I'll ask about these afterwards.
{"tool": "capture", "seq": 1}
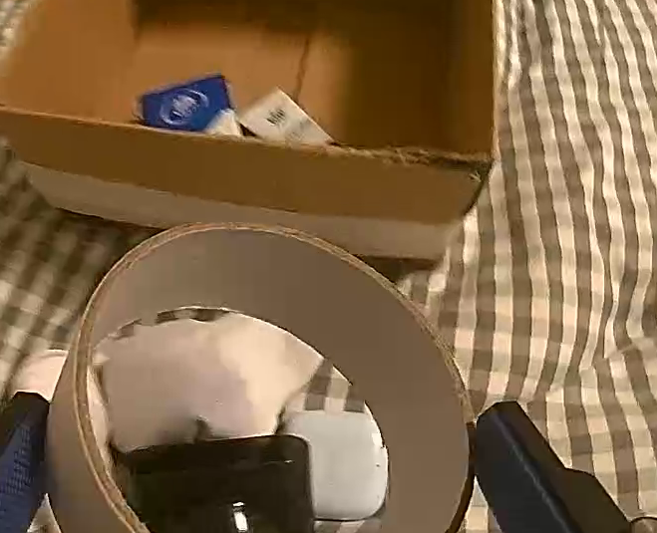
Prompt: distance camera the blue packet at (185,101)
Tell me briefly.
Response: It's 30.4 centimeters away.

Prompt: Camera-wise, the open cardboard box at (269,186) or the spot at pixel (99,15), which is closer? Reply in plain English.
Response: The open cardboard box at (269,186), by the look of it.

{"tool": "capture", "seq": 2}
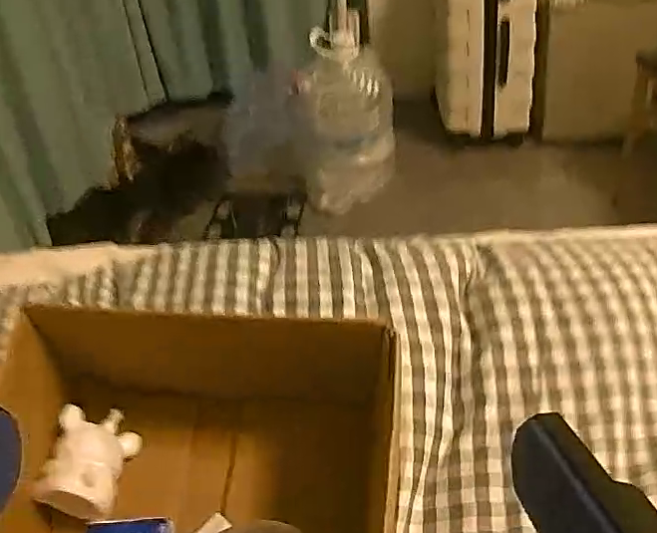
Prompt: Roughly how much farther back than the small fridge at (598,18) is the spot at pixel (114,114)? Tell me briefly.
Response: Approximately 40.3 centimeters.

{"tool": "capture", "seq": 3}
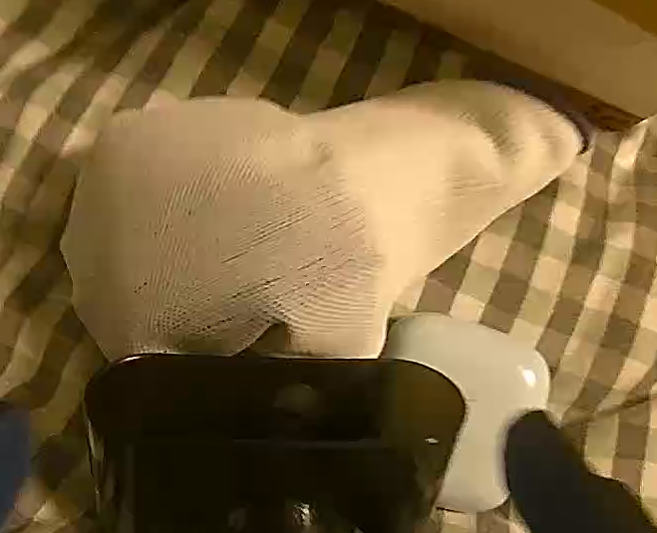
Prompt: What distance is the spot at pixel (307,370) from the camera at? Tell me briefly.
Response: That's 10.8 centimeters.

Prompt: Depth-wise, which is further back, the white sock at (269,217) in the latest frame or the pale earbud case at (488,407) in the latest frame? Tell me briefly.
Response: Farther: the pale earbud case

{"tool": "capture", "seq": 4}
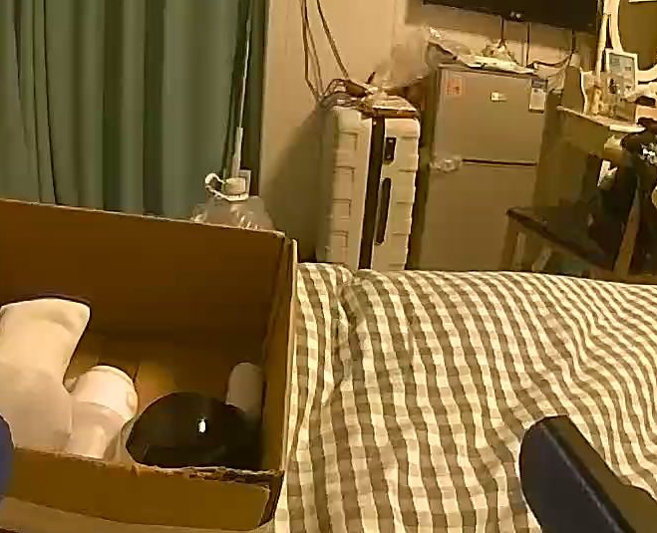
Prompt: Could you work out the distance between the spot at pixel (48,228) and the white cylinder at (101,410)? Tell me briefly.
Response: Approximately 13.2 centimeters.

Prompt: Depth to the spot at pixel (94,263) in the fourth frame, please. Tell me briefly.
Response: It's 39.7 centimeters away.

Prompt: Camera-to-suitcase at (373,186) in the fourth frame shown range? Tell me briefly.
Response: 187.4 centimeters from the camera.

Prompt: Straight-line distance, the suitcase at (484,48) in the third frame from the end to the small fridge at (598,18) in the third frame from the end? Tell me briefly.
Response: My estimate is 36.6 centimeters.

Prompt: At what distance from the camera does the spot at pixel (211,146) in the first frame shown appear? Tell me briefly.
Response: It's about 21.9 centimeters away.

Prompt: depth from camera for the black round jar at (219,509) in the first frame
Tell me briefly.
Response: It's 20.7 centimeters away.

